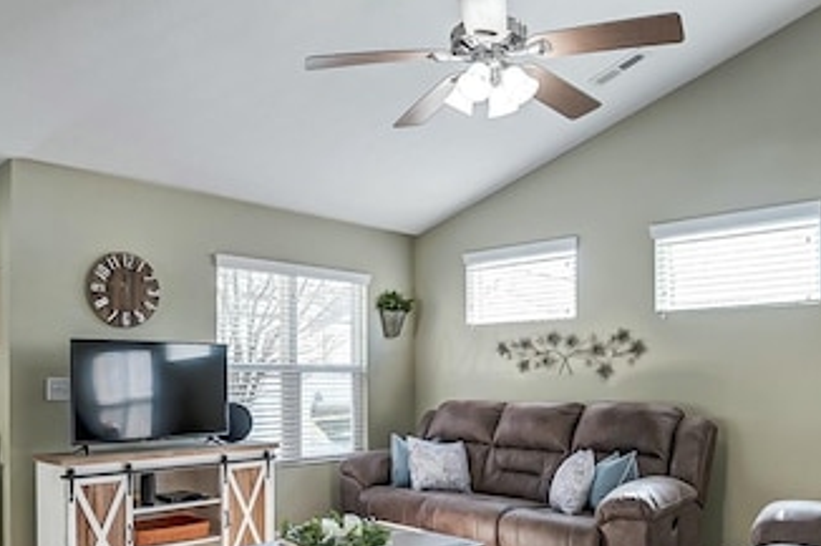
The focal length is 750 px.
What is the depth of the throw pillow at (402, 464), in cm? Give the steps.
Opposite edges: (400, 434), (401, 488)
Real size ≈ 37.2 cm
Size in the image = sqrt((401 - 400)^2 + (488 - 434)^2) = 54 px
Distance from the camera = focal length * real size / size in the image = 750 * 37.2 / 54 = 516.7 cm
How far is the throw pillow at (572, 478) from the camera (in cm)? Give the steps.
Opposite edges: (581, 449), (564, 514)
Real size ≈ 39.5 cm
Size in the image = sqrt((581 - 564)^2 + (514 - 449)^2) = 67 px
Distance from the camera = focal length * real size / size in the image = 750 * 39.5 / 67 = 442.2 cm
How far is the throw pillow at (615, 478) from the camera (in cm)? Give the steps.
Opposite edges: (589, 498), (638, 460)
Real size ≈ 36.4 cm
Size in the image = sqrt((638 - 589)^2 + (498 - 460)^2) = 62 px
Distance from the camera = focal length * real size / size in the image = 750 * 36.4 / 62 = 440.3 cm
